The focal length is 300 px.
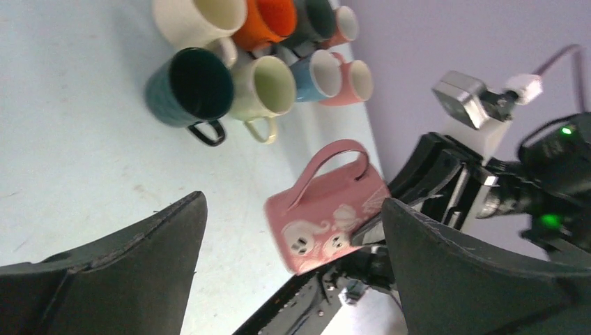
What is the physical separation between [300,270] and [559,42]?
0.646m

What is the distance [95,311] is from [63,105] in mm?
348

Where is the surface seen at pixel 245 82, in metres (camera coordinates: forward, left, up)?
(0.420, 0.072, 0.121)

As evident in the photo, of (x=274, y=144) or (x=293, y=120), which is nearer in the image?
(x=274, y=144)

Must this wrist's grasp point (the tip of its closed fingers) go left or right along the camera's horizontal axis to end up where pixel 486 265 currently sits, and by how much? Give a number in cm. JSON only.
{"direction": "right", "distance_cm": 4.3}

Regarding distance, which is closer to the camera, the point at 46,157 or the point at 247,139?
the point at 46,157

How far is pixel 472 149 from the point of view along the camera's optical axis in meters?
0.259

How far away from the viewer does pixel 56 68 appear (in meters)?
0.326

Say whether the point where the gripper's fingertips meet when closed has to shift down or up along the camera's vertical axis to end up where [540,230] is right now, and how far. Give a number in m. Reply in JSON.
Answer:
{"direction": "down", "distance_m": 0.044}

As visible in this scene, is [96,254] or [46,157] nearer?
[96,254]

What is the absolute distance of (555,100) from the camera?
1.927 feet

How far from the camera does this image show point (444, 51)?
67.7cm

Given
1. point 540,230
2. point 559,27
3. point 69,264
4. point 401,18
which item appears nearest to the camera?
point 69,264

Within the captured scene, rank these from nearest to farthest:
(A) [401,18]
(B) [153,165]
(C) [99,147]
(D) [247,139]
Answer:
(C) [99,147], (B) [153,165], (D) [247,139], (A) [401,18]

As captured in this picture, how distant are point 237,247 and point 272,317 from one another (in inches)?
5.95

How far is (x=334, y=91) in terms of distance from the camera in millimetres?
530

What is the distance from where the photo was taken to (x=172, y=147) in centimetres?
41.5

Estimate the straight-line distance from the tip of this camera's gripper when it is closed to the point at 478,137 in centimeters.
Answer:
19.1

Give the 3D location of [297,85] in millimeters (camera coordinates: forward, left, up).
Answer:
(501, -1, 139)

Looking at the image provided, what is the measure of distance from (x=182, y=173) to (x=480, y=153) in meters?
0.362

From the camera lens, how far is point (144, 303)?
0.092 meters

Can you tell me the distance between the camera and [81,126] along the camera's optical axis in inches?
13.37

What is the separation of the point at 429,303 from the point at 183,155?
0.396m

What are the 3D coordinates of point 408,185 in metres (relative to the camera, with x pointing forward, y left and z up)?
(0.282, -0.105, -0.016)

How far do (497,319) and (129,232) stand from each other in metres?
0.102

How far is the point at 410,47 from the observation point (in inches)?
28.30

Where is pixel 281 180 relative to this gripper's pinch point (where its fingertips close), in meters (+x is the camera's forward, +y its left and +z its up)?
(0.414, 0.028, -0.004)
